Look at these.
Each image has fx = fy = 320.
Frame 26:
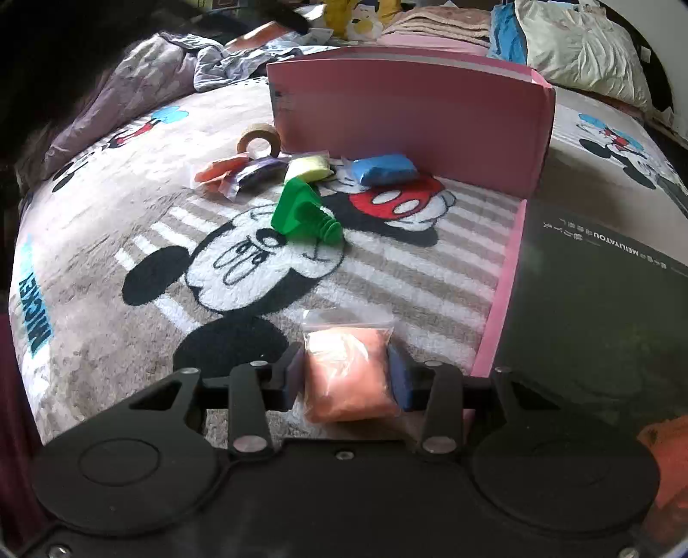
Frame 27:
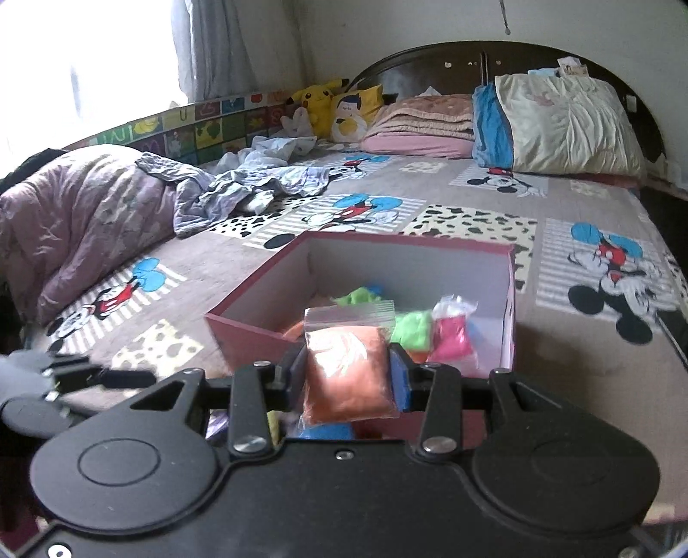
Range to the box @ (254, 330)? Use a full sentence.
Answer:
From where the picture was taken, the box @ (254, 330) is about 259 millimeters away.
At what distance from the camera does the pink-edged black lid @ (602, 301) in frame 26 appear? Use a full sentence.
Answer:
The pink-edged black lid @ (602, 301) in frame 26 appears at a camera distance of 130 millimeters.
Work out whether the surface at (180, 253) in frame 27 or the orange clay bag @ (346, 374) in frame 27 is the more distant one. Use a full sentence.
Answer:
Of the pair the surface at (180, 253) in frame 27 and the orange clay bag @ (346, 374) in frame 27, the one farther out is the surface at (180, 253) in frame 27.
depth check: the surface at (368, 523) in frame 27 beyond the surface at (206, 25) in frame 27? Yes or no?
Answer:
No.
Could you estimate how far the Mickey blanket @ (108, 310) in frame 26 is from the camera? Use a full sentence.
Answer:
The camera sees the Mickey blanket @ (108, 310) in frame 26 at a depth of 193 millimeters.
